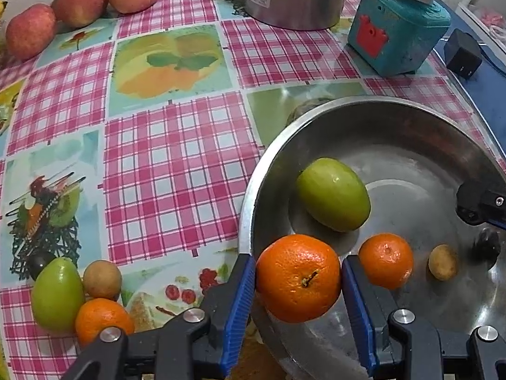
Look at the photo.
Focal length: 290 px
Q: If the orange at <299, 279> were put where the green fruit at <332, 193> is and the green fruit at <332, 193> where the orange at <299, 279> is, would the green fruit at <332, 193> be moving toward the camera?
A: Yes.
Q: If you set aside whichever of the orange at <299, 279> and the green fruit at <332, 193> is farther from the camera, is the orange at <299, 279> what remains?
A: Yes.
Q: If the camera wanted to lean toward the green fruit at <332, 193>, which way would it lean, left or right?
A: Right.
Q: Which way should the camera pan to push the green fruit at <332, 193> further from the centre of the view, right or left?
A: Left.
